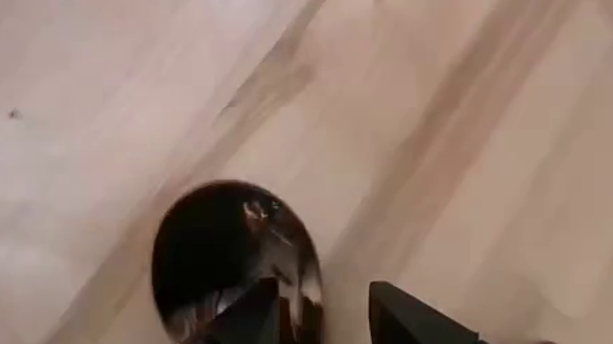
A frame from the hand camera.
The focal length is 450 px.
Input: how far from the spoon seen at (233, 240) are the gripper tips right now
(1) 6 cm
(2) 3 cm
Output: (2) 3 cm
